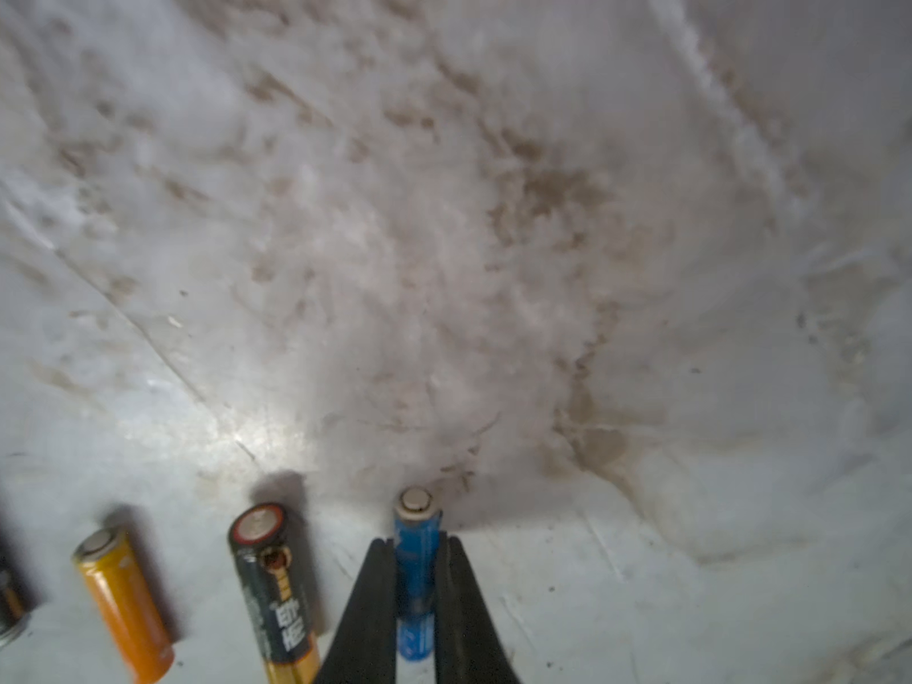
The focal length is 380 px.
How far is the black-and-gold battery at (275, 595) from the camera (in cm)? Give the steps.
Actual size ≈ 1.3 cm
Opposite edges: (245, 602), (300, 590)
Size in pixels = √((300 - 245)² + (602 - 590)²) = 56 px
Depth = focal length · actual size / size in pixels = 380 · 1.3 / 56 = 8.8 cm
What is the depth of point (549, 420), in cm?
9.4
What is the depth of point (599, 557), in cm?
10.8
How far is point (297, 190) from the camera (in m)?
0.08
